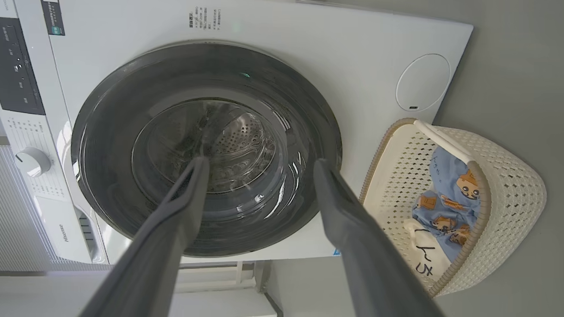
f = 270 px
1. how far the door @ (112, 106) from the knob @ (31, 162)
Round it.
Roughly 21 cm.
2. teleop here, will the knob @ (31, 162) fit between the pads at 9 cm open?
Yep.
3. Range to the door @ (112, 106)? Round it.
Roughly 39 cm.
